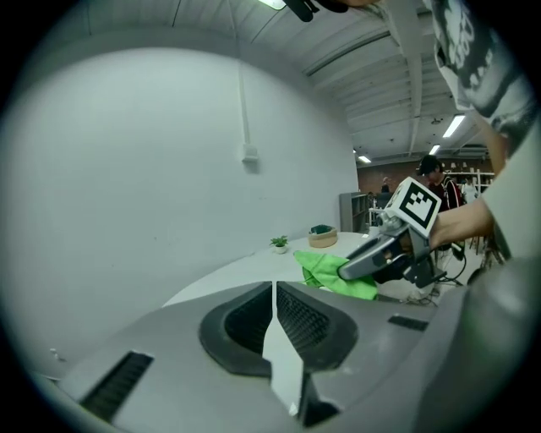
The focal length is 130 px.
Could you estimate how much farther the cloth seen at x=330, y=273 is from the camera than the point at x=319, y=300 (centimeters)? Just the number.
12.9
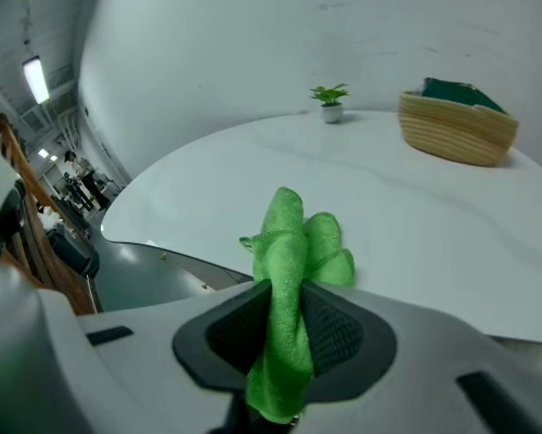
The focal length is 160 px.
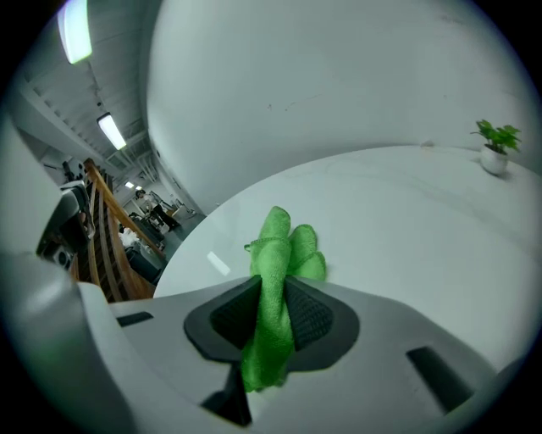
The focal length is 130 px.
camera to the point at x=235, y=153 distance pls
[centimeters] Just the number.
68.3
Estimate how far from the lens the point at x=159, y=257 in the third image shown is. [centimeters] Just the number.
167.8
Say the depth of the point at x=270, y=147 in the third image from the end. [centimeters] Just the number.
81.1
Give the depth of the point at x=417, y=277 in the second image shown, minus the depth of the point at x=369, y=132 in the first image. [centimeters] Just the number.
-247.5
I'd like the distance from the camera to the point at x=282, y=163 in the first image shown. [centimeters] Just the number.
88.0
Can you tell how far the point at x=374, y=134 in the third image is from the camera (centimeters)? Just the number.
26.1
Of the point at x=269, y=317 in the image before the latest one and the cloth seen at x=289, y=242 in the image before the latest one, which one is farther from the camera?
cloth seen at x=289, y=242 in the image before the latest one
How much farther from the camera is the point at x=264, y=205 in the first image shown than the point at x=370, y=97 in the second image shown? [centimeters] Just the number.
40.6
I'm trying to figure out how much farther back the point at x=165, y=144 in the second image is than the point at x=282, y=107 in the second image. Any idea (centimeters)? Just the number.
56.3
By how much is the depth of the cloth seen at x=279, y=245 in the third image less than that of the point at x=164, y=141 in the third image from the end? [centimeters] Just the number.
31.7
